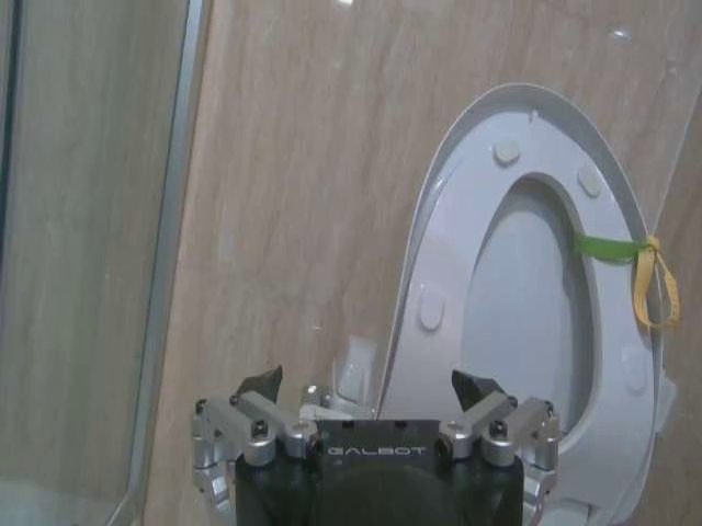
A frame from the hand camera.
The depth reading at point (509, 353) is 524 mm.
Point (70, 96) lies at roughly 393 mm from the camera.
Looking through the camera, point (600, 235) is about 492 mm away.
